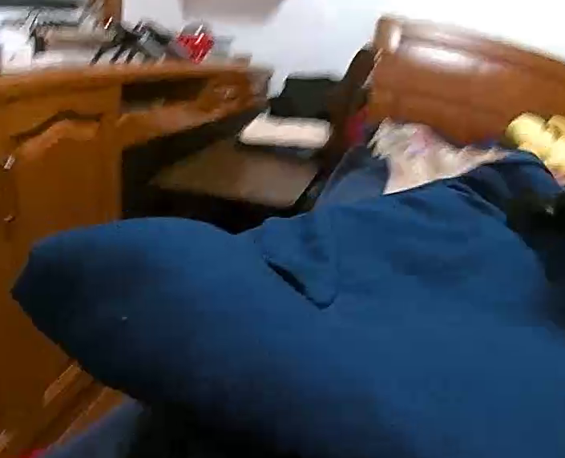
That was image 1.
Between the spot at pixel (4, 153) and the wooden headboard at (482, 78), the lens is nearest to the spot at pixel (4, 153).
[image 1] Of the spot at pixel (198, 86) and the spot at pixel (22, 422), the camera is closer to the spot at pixel (22, 422).
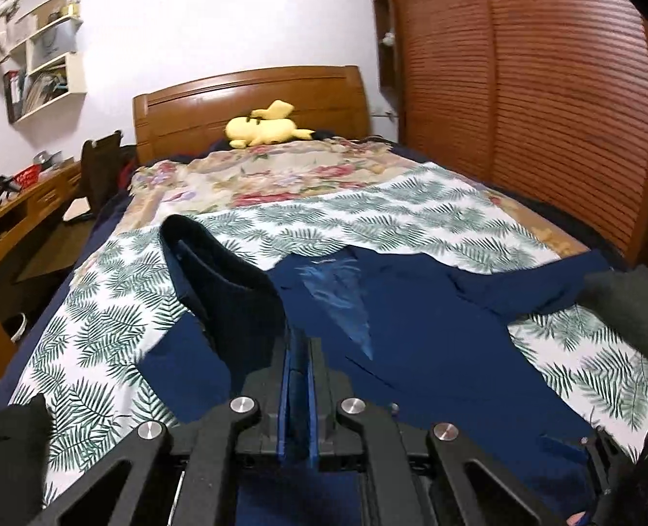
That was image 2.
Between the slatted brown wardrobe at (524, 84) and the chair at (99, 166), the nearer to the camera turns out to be the slatted brown wardrobe.
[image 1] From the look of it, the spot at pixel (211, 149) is 1.61 meters from the camera.
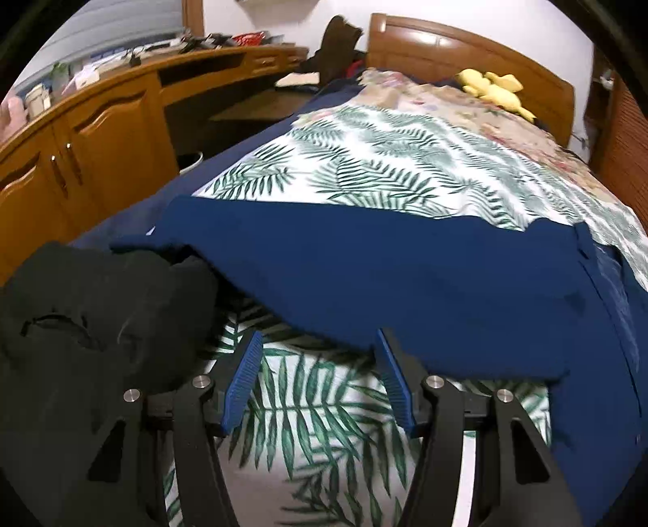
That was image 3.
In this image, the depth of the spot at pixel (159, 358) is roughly 0.09 meters.
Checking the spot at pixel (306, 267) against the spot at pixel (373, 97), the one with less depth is the spot at pixel (306, 267).
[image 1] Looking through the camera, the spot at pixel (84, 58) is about 1.32 meters away.
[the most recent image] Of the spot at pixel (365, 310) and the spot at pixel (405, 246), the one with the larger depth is the spot at pixel (405, 246).
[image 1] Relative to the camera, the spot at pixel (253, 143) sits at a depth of 1.68 meters.
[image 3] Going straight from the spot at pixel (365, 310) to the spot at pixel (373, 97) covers 0.76 meters.
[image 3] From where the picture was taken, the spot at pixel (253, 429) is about 0.10 meters away.
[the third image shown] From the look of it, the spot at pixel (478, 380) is 0.11 meters from the camera.
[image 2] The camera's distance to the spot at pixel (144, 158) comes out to 1.49 meters.
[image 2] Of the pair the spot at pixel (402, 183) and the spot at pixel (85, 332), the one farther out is the spot at pixel (402, 183).
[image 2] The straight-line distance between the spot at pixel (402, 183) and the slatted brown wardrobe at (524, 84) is 0.62 meters.
